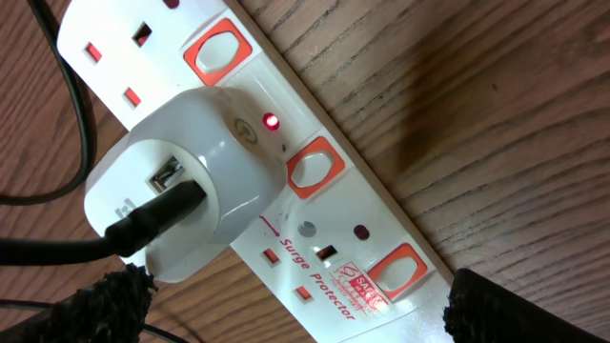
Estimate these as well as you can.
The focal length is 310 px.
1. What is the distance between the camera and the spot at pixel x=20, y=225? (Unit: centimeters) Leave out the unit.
20.9
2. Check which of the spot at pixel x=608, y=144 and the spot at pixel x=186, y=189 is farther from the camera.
spot at pixel x=608, y=144
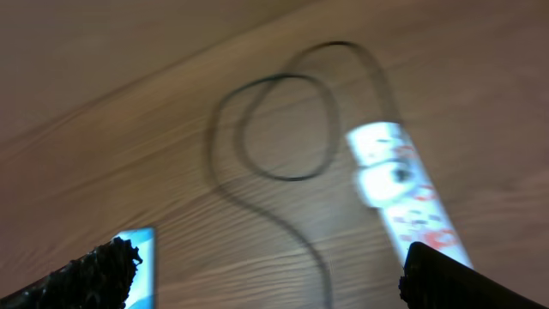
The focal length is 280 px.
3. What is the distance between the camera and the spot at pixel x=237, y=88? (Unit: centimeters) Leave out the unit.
47.7
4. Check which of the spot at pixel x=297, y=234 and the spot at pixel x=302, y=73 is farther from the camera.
spot at pixel x=302, y=73
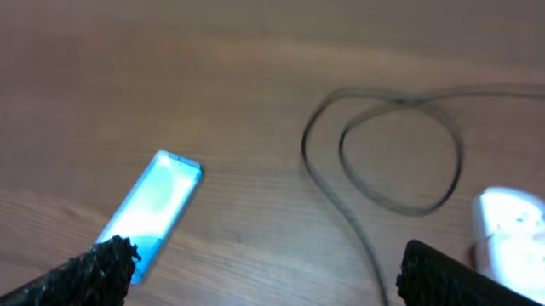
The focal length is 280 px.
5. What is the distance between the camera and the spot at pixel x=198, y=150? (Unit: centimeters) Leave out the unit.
39.5
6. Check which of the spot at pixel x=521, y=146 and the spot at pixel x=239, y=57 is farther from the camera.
spot at pixel x=239, y=57
